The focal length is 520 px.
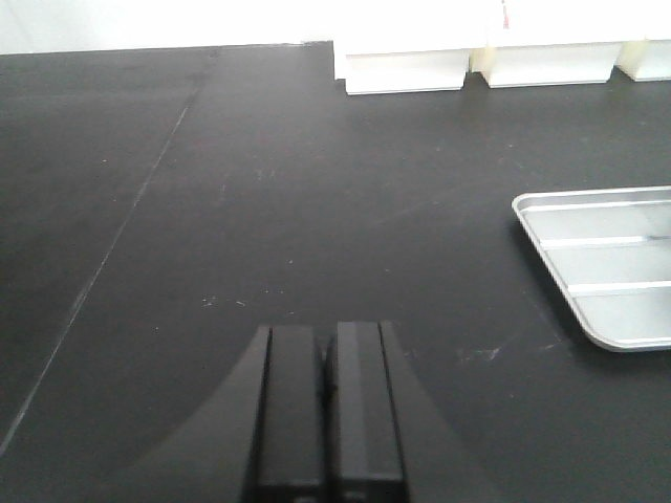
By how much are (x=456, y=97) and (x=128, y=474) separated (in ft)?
1.785

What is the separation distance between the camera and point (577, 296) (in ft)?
1.008

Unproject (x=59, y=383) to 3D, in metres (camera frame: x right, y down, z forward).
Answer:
(-0.141, 0.081, 0.277)

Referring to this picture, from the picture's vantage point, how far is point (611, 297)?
1.000ft

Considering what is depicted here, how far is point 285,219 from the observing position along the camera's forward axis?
38.9 centimetres

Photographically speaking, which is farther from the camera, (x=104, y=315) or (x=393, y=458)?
(x=104, y=315)

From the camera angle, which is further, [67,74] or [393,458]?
[67,74]

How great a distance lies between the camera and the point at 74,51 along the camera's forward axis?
2.449 ft

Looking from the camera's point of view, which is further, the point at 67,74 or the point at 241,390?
the point at 67,74

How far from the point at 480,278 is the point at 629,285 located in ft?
0.276

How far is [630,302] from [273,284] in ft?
0.689

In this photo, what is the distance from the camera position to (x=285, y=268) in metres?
0.344

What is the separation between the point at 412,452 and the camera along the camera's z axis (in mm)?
74

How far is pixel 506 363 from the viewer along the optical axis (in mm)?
275

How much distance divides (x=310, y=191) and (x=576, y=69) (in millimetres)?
342

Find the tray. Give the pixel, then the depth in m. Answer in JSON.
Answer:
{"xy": [608, 262], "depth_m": 0.327}

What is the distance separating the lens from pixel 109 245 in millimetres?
372

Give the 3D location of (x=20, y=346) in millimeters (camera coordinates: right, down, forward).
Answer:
(-174, 67, 299)

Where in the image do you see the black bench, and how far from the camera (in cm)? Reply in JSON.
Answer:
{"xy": [261, 211], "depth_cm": 39.9}
